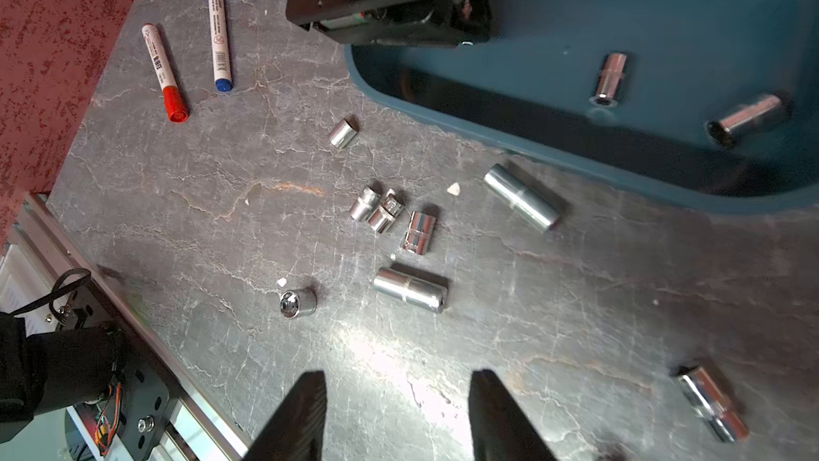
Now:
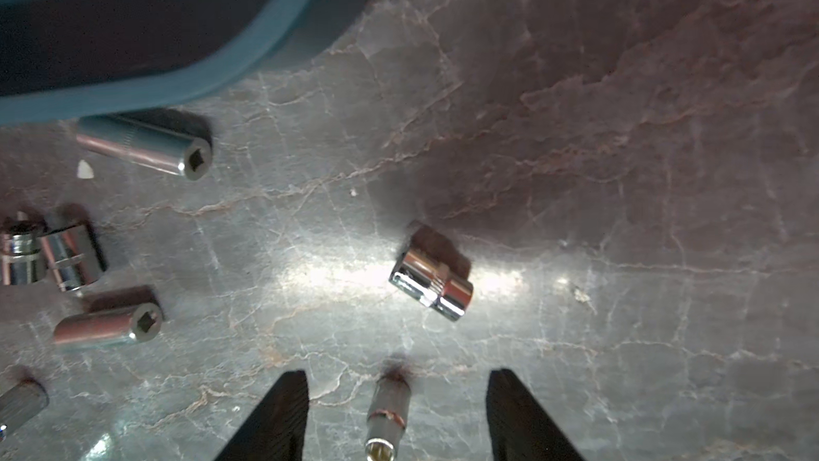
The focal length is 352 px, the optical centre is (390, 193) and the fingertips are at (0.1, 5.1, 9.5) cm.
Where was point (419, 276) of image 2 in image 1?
[702, 391]
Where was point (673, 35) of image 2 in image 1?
out of view
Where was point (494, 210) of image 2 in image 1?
[782, 378]
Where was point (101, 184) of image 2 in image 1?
[459, 202]
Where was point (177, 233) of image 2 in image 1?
[494, 257]
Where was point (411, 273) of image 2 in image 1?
[696, 384]
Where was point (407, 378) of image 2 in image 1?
out of view
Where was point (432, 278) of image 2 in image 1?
[716, 398]
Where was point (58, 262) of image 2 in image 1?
[414, 230]
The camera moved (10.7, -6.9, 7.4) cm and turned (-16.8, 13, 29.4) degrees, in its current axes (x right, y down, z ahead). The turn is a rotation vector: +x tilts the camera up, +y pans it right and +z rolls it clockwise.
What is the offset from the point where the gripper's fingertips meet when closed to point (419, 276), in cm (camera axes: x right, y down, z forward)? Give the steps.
In image 1: (702, 391)
Lens distortion: small
Without the rotation = (702, 391) rotated by (16.8, -13, -29.4) degrees = (593, 135)
Parallax in x = 593 − 419 = 174 px
Pixels from centre = 593 − 390 = 203 px
Depth = (focal length × move right − pixels from centre × move ahead) / parallax = (352 × 10.7 − 203 × 7.4) / 174 = (3766.4 − 1502.2) / 174 = 2264.2 / 174 = 13.0 cm
Right of the camera ≈ 1.1 cm
Down from the camera ≈ 2.9 cm
From the fingertips = (right, down, depth) − fingertips = (1.1, 2.9, 13.0) − (0.1, 5.1, 9.5) = (1.0, -2.2, 3.5) cm
Would closing now pinch that exact spot? no
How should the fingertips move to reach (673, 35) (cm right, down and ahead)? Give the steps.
In image 1: out of view, so can't triangulate
Estimated depth ≈ 11.0 cm
Right of the camera ≈ 8.9 cm
Down from the camera ≈ -4.6 cm
From the fingertips = (right, down, depth) − fingertips = (8.9, -4.6, 11.0) − (0.1, 5.1, 9.5) = (8.8, -9.7, 1.5) cm
Would closing now pinch that exact spot? no
